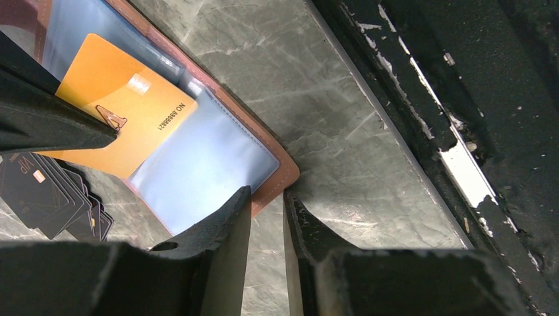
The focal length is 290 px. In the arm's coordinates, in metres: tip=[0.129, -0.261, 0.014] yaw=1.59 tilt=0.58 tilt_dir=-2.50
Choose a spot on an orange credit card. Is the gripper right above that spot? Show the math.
Orange credit card: at (126, 112)
Where the gripper would land: (268, 191)
Gap right in the image ≈ -0.074 m
Gap up in the image ≈ 0.038 m
Image right, in the arm's axes = (cos(yaw), sin(yaw)) = (cos(1.59), sin(1.59)) = (-0.019, 1.000)
Image up, in the arm's axes = (-sin(yaw), cos(yaw)) = (-1.000, -0.019)
Move = gap right × image right + gap up × image up = -0.074 × (-0.019, 1.000) + 0.038 × (-1.000, -0.019) = (-0.037, -0.075) m
Goal = tip + move = (0.129, -0.261) + (-0.037, -0.075) = (0.092, -0.336) m
Distance to move = √((-0.037)² + (-0.075)²) = 0.084 m
Lined up (within 0.02 m)? 0.084 ≥ 0.02, so no
